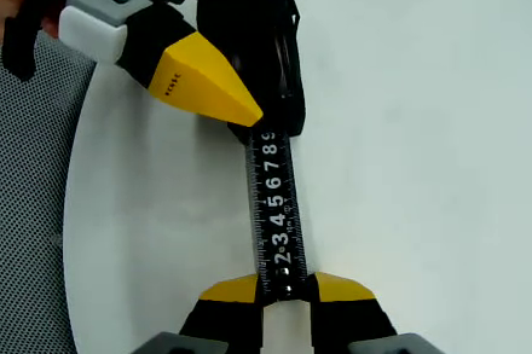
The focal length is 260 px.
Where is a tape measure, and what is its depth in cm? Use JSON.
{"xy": [278, 243], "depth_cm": 11.7}
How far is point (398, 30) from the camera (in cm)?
18.9
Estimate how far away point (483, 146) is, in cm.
14.5
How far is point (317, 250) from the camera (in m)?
0.129
